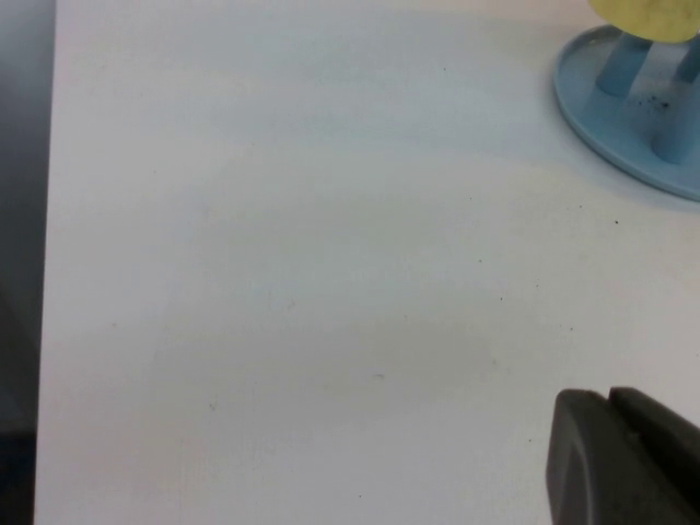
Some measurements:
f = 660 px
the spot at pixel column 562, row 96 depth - 18.8 in.
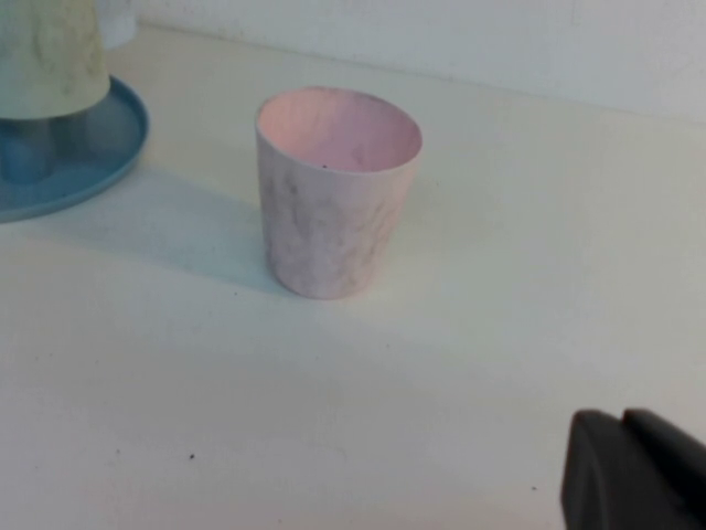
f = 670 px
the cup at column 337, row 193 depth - 11.0 in.
